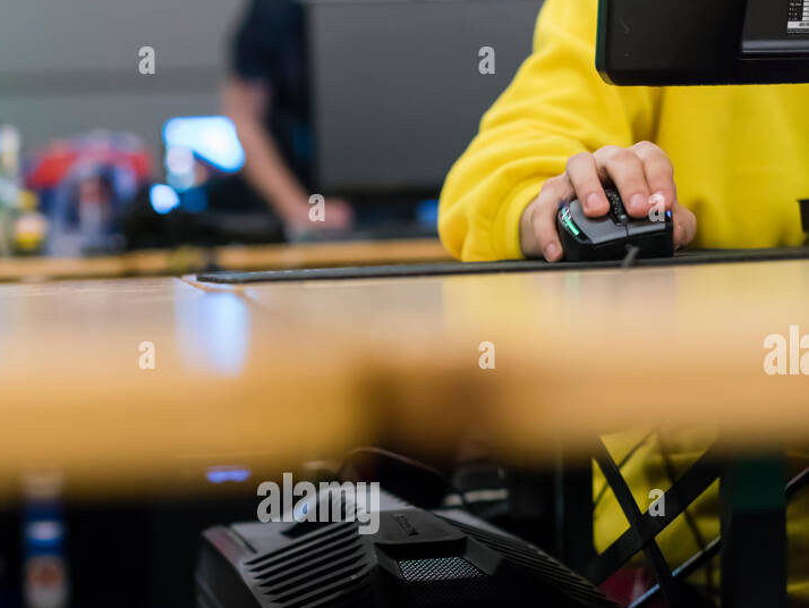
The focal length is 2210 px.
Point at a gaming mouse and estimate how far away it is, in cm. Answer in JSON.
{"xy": [611, 233], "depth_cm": 142.9}
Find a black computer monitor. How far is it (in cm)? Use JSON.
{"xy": [411, 75], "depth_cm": 301.0}
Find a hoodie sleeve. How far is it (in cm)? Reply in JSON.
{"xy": [542, 119], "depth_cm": 175.7}
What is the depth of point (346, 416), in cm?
100.3
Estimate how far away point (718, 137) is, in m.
1.73
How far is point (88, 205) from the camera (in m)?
3.96
